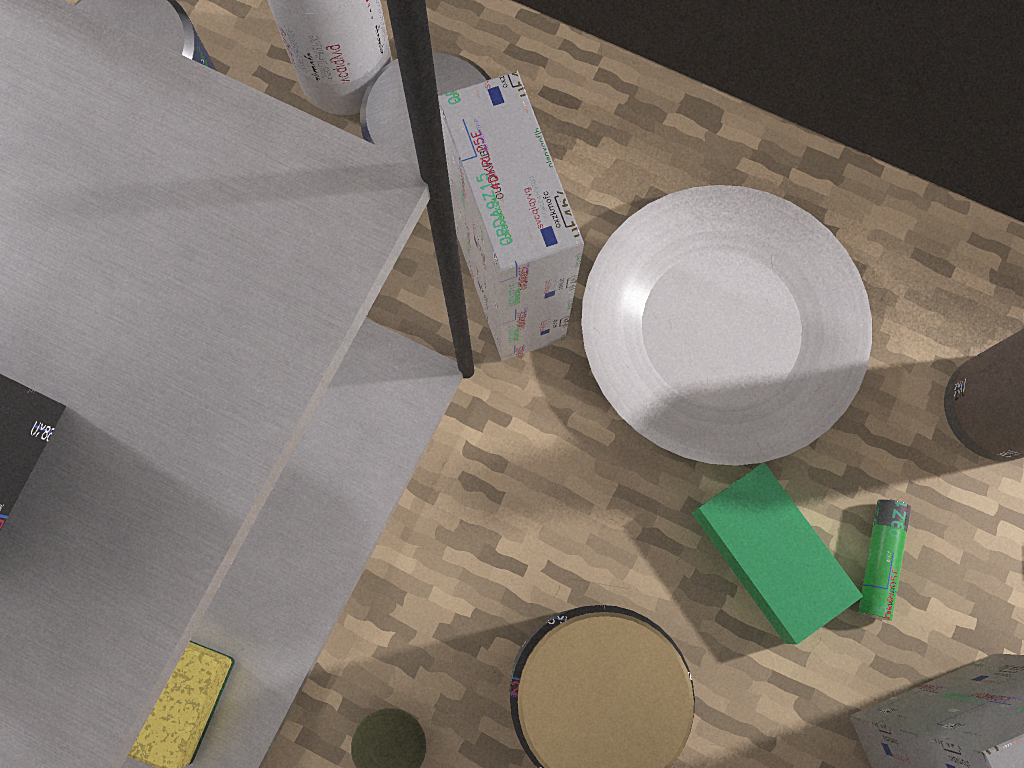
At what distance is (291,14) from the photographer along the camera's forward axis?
1.862ft

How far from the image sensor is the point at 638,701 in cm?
49.1

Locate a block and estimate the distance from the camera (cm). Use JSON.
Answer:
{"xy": [777, 555], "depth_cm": 59.2}

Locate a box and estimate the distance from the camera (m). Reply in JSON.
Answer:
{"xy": [510, 214], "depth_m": 0.482}

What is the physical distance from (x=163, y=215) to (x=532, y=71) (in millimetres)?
379

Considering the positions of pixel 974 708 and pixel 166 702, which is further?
pixel 166 702

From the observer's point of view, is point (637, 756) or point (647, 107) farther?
point (647, 107)

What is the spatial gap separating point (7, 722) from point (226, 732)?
0.916 feet

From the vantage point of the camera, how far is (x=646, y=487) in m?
0.626

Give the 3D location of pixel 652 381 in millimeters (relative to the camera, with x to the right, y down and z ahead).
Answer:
(82, -1, 632)

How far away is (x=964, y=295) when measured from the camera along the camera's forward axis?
652mm

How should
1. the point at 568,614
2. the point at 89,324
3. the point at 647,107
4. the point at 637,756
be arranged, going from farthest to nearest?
the point at 647,107
the point at 568,614
the point at 637,756
the point at 89,324

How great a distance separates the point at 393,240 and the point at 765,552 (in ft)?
1.078

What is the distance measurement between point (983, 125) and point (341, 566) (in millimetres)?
646

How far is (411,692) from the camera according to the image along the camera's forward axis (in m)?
0.601

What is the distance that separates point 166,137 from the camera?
36.0 centimetres

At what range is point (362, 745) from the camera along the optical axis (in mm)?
561

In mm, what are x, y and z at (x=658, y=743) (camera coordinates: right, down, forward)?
(66, 162, 487)

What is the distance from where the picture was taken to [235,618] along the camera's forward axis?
598 millimetres
